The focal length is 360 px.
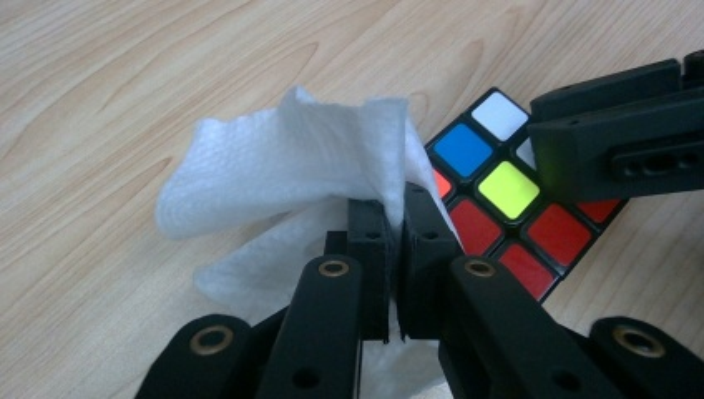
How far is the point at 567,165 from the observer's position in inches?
3.92

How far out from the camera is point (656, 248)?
0.16 m

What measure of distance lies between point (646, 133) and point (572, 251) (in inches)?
1.40

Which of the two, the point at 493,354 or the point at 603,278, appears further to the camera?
the point at 603,278

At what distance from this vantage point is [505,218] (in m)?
0.10

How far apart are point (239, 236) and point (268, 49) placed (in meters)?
0.10

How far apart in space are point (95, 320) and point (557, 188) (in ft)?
0.58

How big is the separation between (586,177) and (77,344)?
189mm

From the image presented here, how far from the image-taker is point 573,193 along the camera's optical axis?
10.2cm

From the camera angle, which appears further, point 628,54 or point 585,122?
point 628,54

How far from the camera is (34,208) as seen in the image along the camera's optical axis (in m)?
0.16

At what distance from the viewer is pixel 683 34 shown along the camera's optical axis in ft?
0.68

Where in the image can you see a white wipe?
(274, 167)

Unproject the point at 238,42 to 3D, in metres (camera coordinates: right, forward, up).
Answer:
(-0.062, 0.196, 0.086)

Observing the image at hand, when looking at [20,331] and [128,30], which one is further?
[128,30]

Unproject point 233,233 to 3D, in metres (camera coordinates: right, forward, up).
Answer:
(-0.053, 0.159, -0.015)

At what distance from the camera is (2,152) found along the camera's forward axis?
0.17 metres

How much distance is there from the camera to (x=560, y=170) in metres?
0.10
